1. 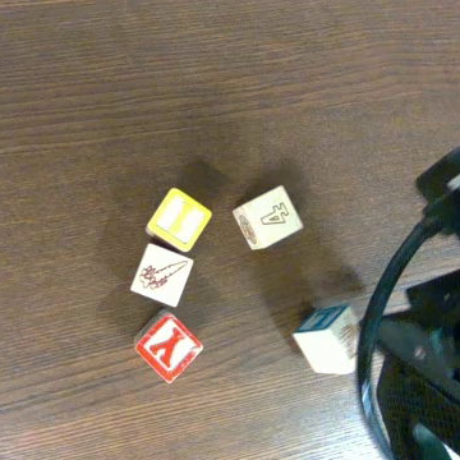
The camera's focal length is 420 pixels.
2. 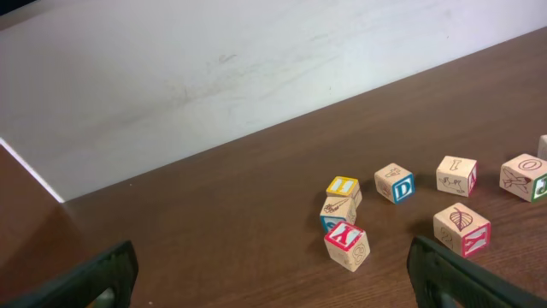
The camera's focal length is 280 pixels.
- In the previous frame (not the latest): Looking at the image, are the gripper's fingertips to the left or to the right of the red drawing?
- right
